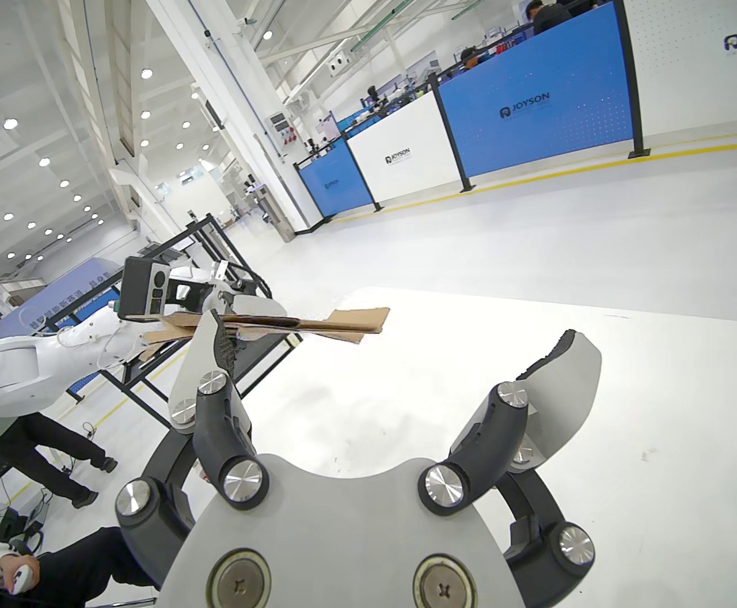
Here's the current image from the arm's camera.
The distance from the camera to the point at <422, 417> is forty-four centimetres.
Measured from the camera, the farther of the point at <246, 115> and the point at <311, 92> is the point at <311, 92>.
The scene depth at the point at <378, 35> is four hundred fourteen centimetres.
The vector from the point at <422, 417> to the point at <80, 86> has a length of five hundred twenty-eight centimetres.
The estimated depth of the point at <405, 145> from the camera is three hundred nine centimetres.
The scene depth at the point at <329, 183> is four hundred twelve centimetres.
Measured from the camera, the point at <80, 86> is three hundred twenty centimetres away.
